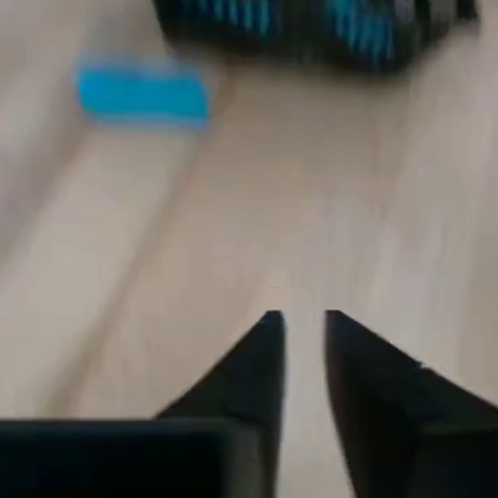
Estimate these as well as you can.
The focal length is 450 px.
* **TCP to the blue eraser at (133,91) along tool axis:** 5.0in
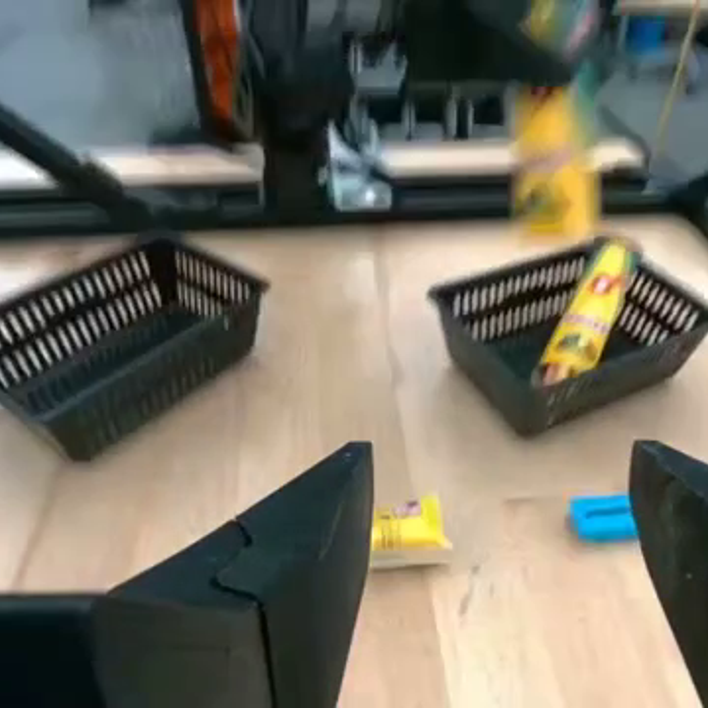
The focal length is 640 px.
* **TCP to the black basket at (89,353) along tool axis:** 11.5in
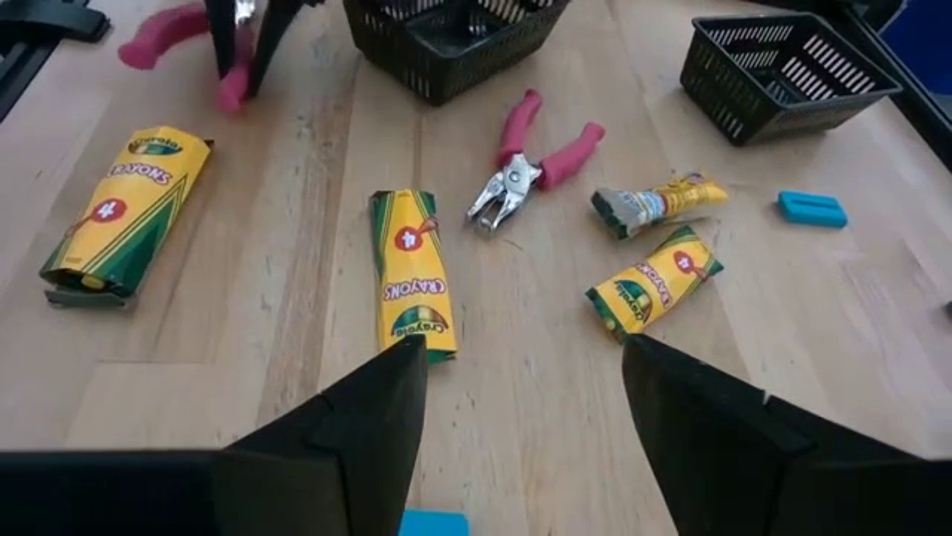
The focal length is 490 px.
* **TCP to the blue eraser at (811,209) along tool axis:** 10.0in
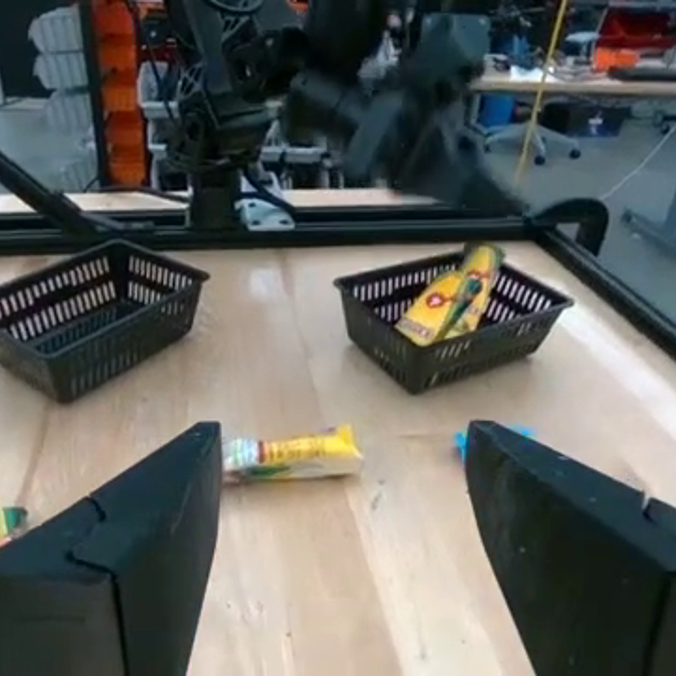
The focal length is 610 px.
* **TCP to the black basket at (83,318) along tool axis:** 15.5in
